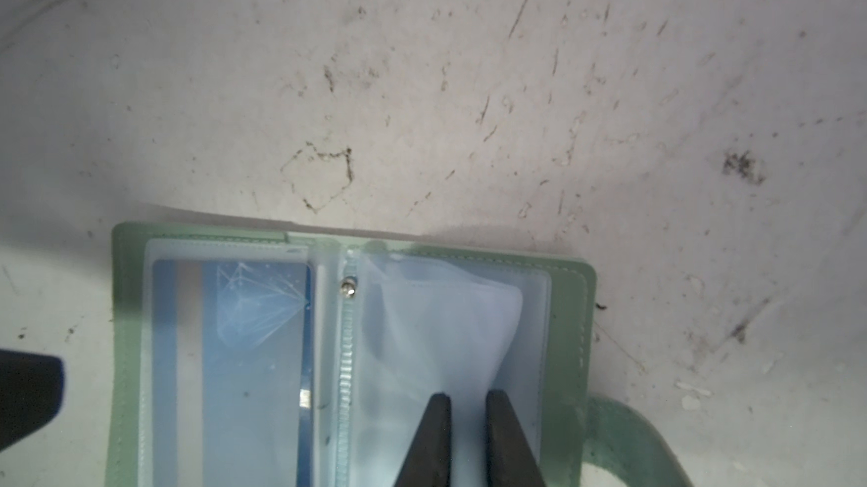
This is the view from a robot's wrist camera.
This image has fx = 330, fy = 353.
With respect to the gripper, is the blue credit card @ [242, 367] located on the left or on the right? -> left
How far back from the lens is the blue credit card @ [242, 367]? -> approximately 11.6 centimetres
